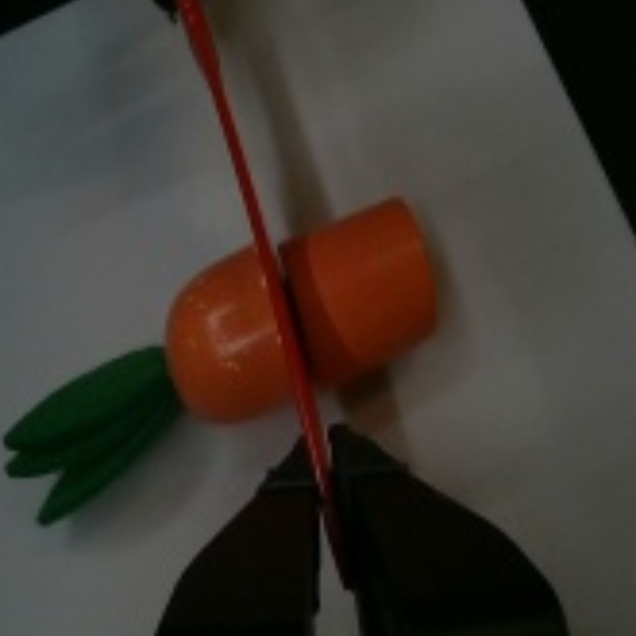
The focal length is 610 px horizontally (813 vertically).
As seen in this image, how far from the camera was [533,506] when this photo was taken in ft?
0.56

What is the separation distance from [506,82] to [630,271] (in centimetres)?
6.4

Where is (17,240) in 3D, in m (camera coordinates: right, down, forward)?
(-0.106, -0.020, 0.213)

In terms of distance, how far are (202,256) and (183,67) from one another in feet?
0.20

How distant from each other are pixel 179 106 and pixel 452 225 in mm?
104

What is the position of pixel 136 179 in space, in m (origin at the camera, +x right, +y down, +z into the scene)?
(-0.064, -0.037, 0.216)

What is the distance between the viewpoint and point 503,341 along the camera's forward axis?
187mm

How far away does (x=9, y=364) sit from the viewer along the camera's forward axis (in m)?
0.20

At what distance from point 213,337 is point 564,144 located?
128mm

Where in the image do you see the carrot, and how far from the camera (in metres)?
(302, 298), 0.163 metres

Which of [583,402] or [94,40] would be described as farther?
[94,40]

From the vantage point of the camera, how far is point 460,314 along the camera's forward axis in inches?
7.49

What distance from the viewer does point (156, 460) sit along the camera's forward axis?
186 millimetres

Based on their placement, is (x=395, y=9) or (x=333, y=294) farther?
(x=395, y=9)

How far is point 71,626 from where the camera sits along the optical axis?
17.3 centimetres

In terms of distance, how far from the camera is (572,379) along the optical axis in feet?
0.59

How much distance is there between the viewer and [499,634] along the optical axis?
2.78 inches
